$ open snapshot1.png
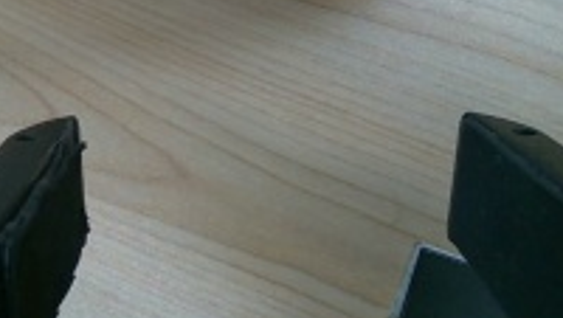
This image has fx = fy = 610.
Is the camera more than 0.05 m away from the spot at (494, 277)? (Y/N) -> Y
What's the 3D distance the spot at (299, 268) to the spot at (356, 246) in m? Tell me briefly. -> 0.015 m
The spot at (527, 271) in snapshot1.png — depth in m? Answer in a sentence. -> It's about 0.087 m away.
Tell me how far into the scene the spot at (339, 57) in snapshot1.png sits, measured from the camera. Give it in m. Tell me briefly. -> Estimated at 0.158 m.
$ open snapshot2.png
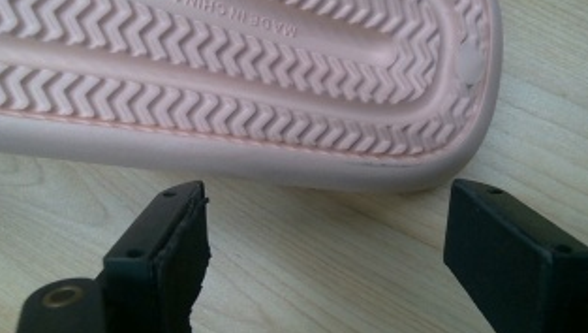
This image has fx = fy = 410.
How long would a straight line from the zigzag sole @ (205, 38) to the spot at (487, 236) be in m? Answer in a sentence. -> My estimate is 0.087 m.
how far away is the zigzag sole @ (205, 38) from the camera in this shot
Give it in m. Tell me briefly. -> Approximately 0.115 m.
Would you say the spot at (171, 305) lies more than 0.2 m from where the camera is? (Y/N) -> N
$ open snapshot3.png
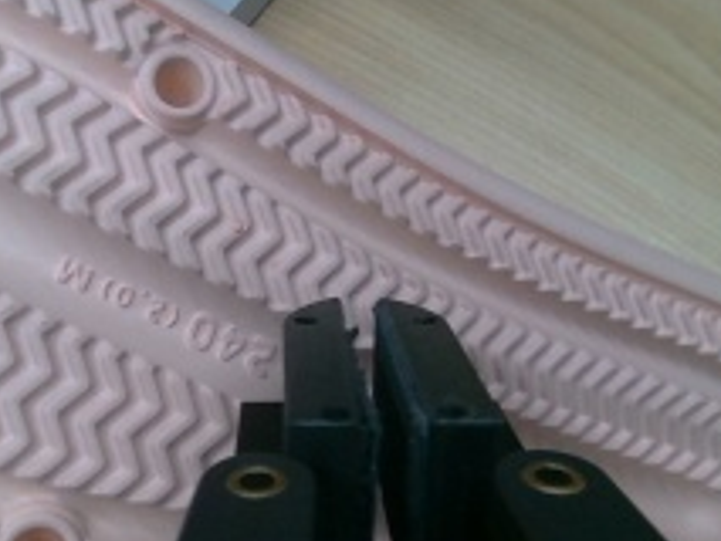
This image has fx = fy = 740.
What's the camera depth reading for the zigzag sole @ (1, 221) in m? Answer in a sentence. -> It's roughly 0.084 m from the lens.
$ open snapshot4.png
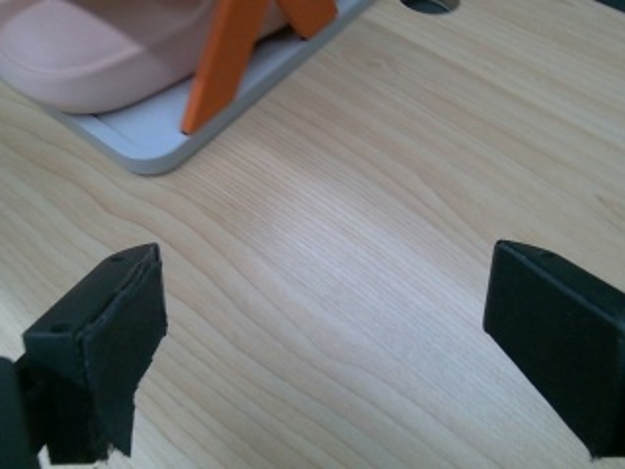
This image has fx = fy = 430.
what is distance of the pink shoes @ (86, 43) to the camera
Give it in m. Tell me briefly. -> Close to 0.207 m.
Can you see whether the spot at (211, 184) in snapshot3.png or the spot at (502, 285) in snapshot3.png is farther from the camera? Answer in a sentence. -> The spot at (502, 285) in snapshot3.png is the farther one.
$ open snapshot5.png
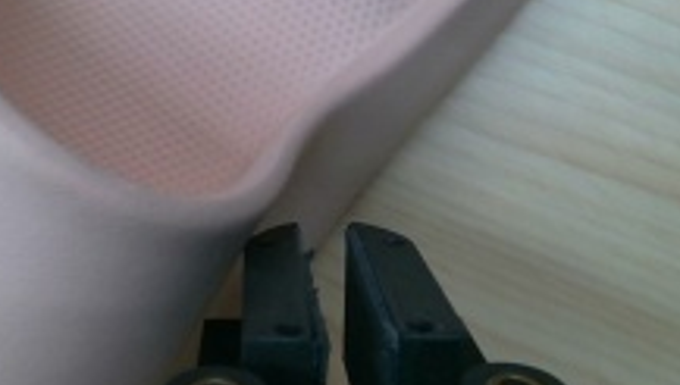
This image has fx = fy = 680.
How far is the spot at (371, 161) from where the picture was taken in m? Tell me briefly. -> 0.139 m.
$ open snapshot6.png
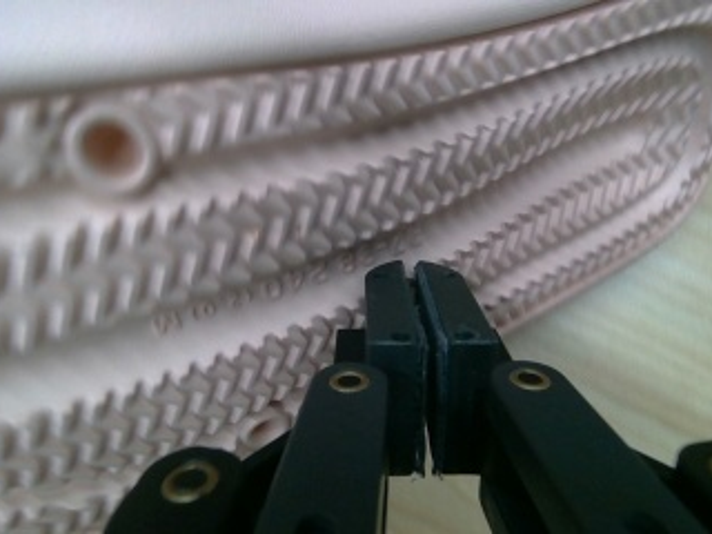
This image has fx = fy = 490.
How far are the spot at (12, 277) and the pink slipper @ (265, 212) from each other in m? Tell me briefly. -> Somewhere around 0.043 m.
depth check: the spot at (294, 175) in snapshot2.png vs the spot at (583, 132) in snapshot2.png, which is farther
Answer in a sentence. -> The spot at (583, 132) in snapshot2.png is further away.
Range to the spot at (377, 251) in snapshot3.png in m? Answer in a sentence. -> That's 0.110 m.
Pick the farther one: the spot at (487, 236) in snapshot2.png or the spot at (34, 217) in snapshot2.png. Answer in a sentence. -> The more distant is the spot at (34, 217) in snapshot2.png.
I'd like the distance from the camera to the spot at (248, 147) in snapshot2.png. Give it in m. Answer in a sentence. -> It's about 0.115 m away.
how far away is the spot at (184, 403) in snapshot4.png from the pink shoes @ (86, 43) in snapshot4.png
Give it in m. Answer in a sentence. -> My estimate is 0.180 m.
